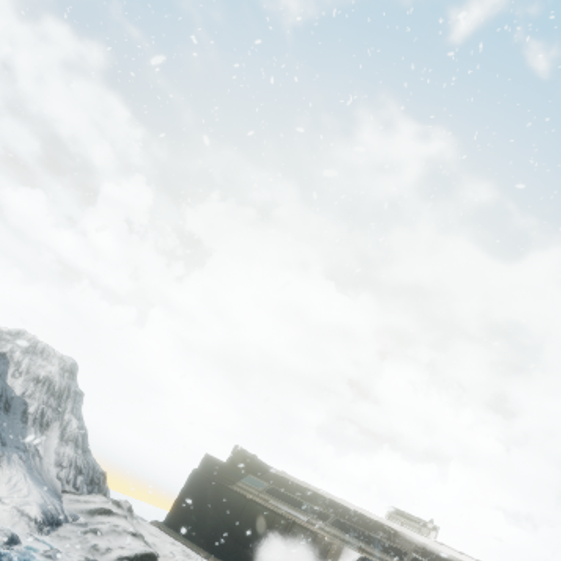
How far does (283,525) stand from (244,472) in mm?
4176

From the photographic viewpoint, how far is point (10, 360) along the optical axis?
897 inches

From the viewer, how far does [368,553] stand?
18.4 meters

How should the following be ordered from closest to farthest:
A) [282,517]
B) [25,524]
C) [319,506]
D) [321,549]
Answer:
[25,524] < [321,549] < [282,517] < [319,506]

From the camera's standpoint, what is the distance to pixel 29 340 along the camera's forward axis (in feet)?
78.5

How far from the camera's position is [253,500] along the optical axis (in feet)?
70.6

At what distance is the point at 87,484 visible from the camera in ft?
71.9

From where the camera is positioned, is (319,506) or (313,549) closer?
(313,549)

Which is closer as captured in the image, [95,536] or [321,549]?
[95,536]

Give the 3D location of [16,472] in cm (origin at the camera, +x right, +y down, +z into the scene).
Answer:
(-921, 693, 1821)

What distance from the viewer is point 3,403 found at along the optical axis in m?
20.7

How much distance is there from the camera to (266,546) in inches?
789

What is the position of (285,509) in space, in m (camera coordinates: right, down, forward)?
(0.30, 10.09, 21.07)

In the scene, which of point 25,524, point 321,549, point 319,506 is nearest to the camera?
point 25,524

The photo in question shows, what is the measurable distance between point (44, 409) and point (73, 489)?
3.58 metres

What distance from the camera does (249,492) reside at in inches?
878

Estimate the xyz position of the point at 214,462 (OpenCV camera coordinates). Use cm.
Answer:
(-314, 923, 2468)

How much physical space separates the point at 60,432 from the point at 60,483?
2279 mm

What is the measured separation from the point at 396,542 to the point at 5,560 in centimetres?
1538

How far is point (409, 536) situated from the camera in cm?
2032

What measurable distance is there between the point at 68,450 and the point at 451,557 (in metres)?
16.7

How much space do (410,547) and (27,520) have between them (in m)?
14.2
